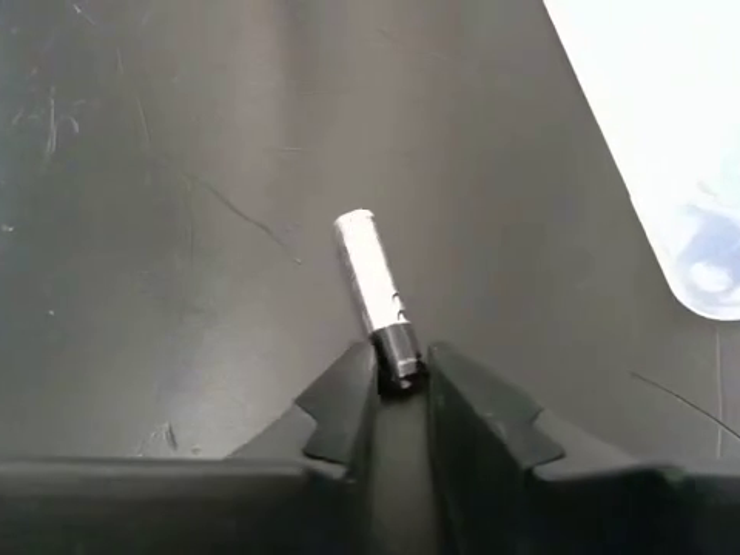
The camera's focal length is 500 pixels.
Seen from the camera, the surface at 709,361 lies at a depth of 4.3 inches.
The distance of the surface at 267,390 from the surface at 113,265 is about 2.0 inches.
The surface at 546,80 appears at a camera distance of 6.0 inches.
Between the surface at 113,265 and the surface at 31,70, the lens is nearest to the surface at 113,265.
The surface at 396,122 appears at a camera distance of 5.7 inches.
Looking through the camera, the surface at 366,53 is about 6.2 inches away.
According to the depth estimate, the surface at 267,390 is 4.2 inches from the camera.
